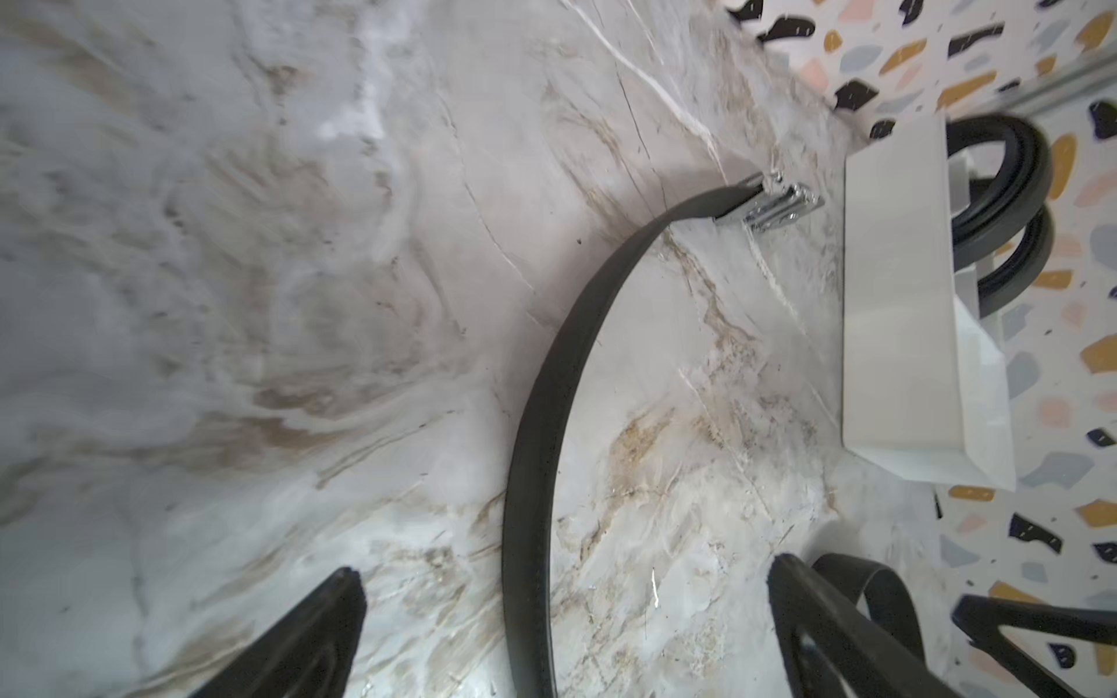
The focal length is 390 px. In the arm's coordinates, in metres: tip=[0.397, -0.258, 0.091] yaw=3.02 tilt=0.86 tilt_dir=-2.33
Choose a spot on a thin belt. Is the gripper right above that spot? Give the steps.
Thin belt: at (525, 460)
Where the gripper would land: (447, 530)
Error right in the picture ~ 0.028 m
Error up in the picture ~ 0.025 m
Picture right, in the arm's axes = (cos(yaw), sin(yaw)) = (cos(3.02), sin(3.02)) = (-0.993, 0.121)
Picture up, in the arm's axes = (-sin(yaw), cos(yaw)) = (-0.121, -0.993)
Move = error right * picture right + error up * picture up = 0.028 * (-0.993, 0.121) + 0.025 * (-0.121, -0.993) = (-0.031, -0.021) m
Target = tip + move = (0.397, -0.258) + (-0.031, -0.021) = (0.366, -0.279) m
Length of the move = sqrt((-0.031)**2 + (-0.021)**2) = 0.037 m
Lined up (within 0.02 m)? 0.037 >= 0.02, so no
